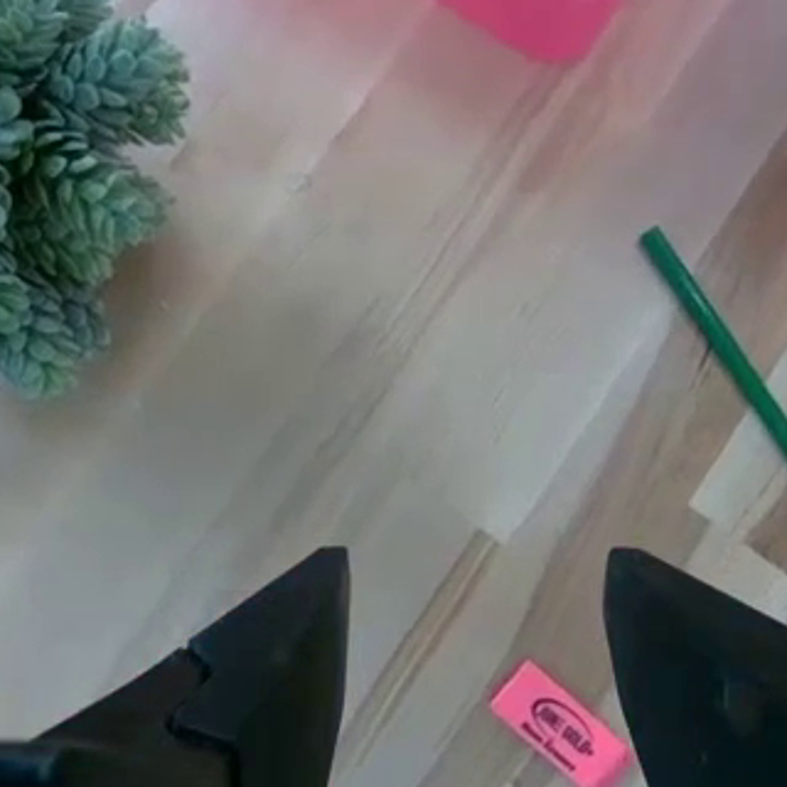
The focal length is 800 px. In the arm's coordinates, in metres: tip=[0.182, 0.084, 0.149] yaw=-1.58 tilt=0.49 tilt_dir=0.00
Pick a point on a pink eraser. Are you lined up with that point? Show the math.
Pink eraser: at (559, 724)
Where the gripper would land: (452, 573)
Gap right in the image ≈ 0.035 m
Gap up in the image ≈ -0.051 m
Image right, in the arm's axes = (cos(yaw), sin(yaw)) = (cos(-1.58), sin(-1.58)) = (-0.009, -1.000)
Image up, in the arm's axes = (-sin(yaw), cos(yaw)) = (1.000, -0.009)
Move = gap right · image right + gap up · image up = 0.035 · (-0.009, -1.000) + (-0.051) · (1.000, -0.009) = (-0.051, -0.035) m
Goal = tip + move = (0.182, 0.084) + (-0.051, -0.035) = (0.131, 0.049) m
Distance to move = √((-0.051)² + (-0.035)²) = 0.062 m
Lined up (within 0.02 m)? 0.062 ≥ 0.02, so no
